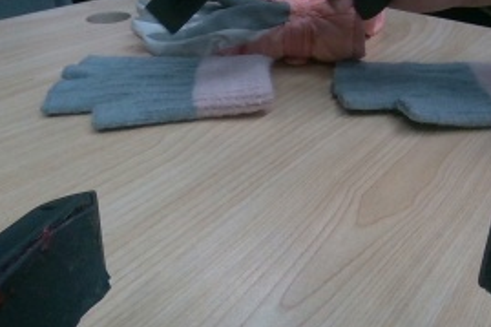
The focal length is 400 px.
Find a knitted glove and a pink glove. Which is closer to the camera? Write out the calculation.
Knitted glove: pixel (135, 90), depth ≈ 27.5 cm
Pink glove: pixel (323, 33), depth ≈ 31.2 cm
Compare the depths: 27.5 < 31.2
Answer: knitted glove
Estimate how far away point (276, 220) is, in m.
0.188
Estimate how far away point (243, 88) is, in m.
0.263
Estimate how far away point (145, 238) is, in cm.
17.9
